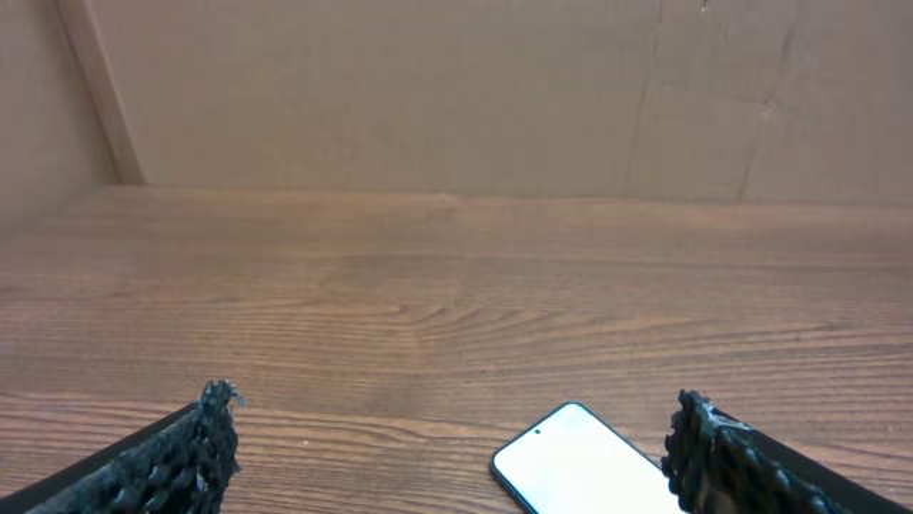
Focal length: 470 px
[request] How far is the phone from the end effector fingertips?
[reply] About 197 mm
